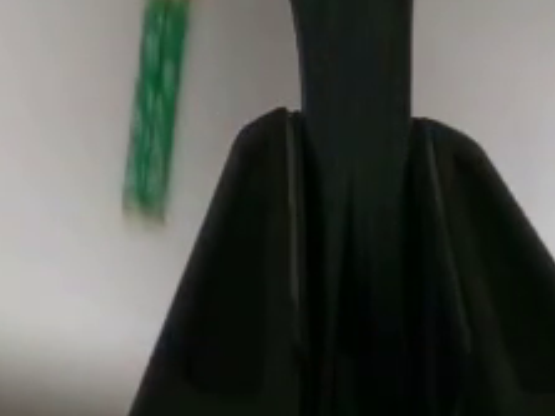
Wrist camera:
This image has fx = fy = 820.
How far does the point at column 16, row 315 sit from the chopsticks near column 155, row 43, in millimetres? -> About 104 mm.
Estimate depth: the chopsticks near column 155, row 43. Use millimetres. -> About 253 mm.
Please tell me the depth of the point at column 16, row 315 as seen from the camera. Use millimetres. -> About 279 mm.
